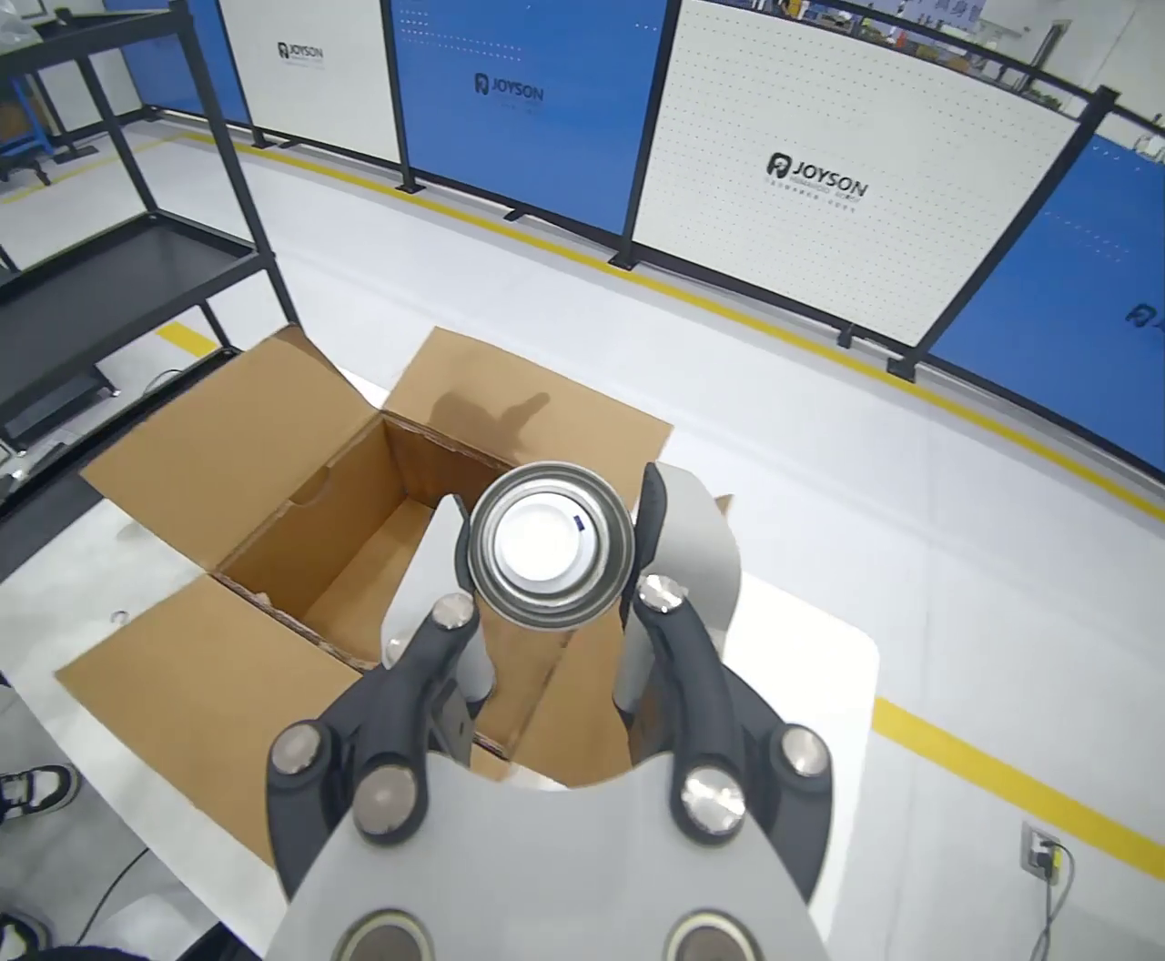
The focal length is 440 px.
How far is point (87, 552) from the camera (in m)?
0.520
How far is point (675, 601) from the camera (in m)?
0.083
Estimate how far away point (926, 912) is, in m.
0.863
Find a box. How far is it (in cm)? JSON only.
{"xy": [301, 495], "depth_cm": 42.7}
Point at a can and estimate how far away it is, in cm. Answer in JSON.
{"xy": [552, 531], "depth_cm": 10.8}
